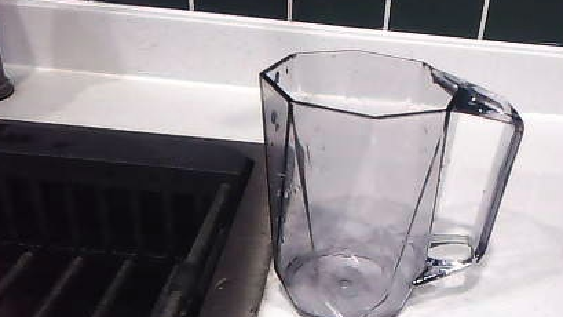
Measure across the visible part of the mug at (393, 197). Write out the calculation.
Real size ≈ 11.2 cm
Edge pixels: (389, 57), (398, 311)
Size in pixels = √((398 − 389)² + (311 − 57)²) = 254 px
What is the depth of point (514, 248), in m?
0.346
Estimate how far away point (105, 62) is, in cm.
50.6
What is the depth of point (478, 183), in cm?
41.3
